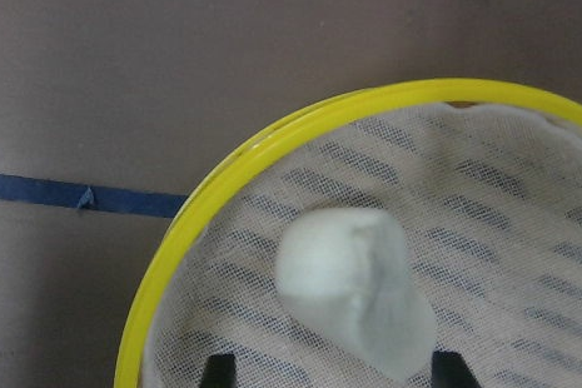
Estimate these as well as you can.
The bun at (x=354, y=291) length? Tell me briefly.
It measures roughly 6.7 cm.
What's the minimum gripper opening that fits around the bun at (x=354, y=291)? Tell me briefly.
Looks like 4.7 cm.
